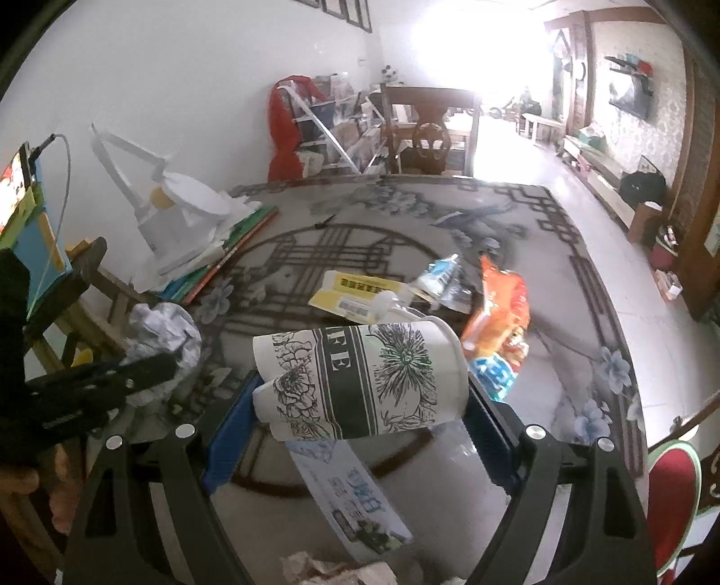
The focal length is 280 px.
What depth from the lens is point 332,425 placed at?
3.85 inches

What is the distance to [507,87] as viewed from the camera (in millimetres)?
3249

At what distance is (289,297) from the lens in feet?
1.249

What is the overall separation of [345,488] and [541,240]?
18.24 inches

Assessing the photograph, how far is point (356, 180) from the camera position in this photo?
629 mm

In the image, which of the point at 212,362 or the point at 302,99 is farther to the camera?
the point at 302,99

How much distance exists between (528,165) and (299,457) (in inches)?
138.11

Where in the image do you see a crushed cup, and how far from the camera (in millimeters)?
(360, 378), 99 millimeters

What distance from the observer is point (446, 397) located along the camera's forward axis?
9.5 cm

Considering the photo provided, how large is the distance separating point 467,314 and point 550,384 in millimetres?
131

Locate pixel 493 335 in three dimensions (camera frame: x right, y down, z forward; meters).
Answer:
(0.121, 0.029, 0.230)

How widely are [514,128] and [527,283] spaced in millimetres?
5046

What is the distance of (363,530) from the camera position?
0.495 ft

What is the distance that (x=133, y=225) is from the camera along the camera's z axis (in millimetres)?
461

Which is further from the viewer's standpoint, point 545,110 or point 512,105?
point 512,105

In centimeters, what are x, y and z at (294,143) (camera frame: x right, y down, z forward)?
(-25.7, -63.0, 94.2)

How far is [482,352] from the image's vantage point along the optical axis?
9.03 inches

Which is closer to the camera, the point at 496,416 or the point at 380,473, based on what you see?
the point at 496,416
